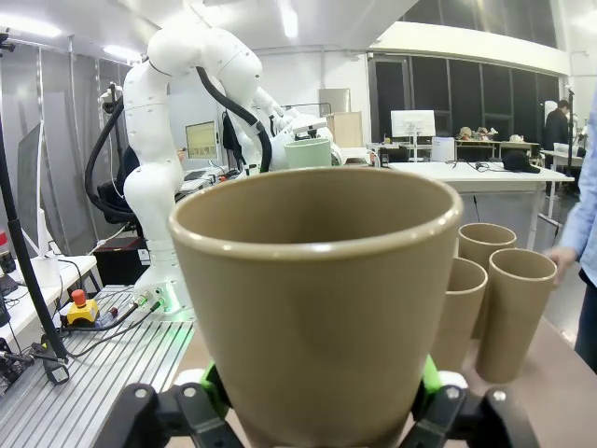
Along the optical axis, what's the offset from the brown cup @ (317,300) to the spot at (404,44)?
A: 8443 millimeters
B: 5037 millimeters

B

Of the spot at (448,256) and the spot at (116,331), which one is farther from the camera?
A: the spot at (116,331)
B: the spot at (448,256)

A

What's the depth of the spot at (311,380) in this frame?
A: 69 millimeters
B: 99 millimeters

A

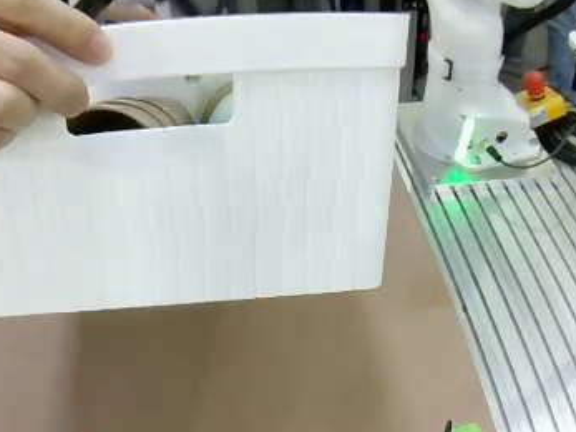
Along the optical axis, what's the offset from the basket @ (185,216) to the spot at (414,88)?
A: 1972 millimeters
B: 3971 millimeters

A

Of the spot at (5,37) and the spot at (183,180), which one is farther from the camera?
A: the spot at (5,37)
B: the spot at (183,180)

B

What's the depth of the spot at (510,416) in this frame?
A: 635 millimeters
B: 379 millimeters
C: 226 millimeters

A

